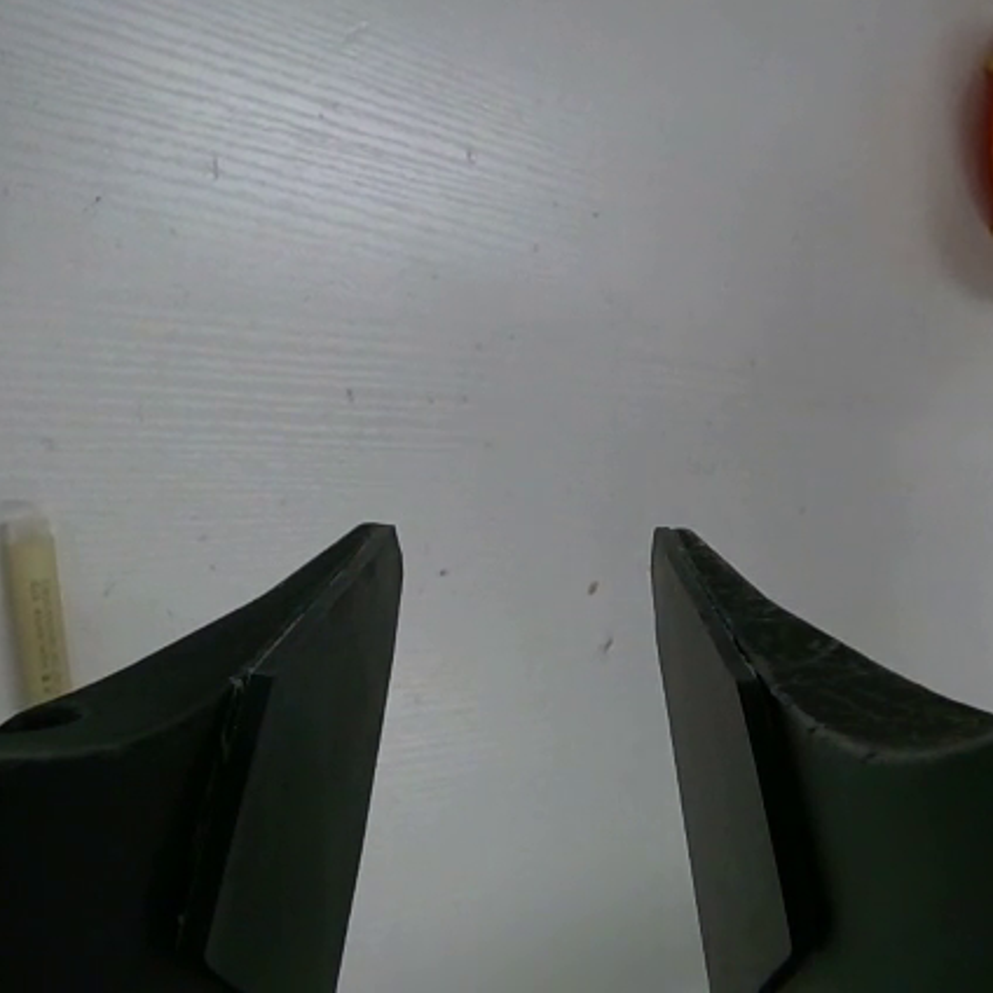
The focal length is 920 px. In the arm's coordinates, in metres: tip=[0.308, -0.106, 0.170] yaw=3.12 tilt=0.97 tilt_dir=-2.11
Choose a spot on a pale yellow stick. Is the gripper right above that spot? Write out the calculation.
Pale yellow stick: at (33, 600)
Spot straight below the gripper: (233, 460)
Offset right in the picture: about -0.056 m
Offset up in the picture: about -0.035 m
Picture right, in the arm's axes = (cos(yaw), sin(yaw)) = (cos(3.12), sin(3.12)) = (-1.000, 0.022)
Picture up, in the arm's axes = (-sin(yaw), cos(yaw)) = (-0.022, -1.000)
Move = offset right * picture right + offset up * picture up = -0.056 * (-1.000, 0.022) + (-0.035) * (-0.022, -1.000) = (0.057, 0.034) m
Goal = tip + move = (0.308, -0.106) + (0.057, 0.034) = (0.365, -0.072) m
Length of the move = sqrt(0.057^2 + 0.034^2) = 0.066 m
Lined up (within 0.02 m)? 0.066 >= 0.02, so no
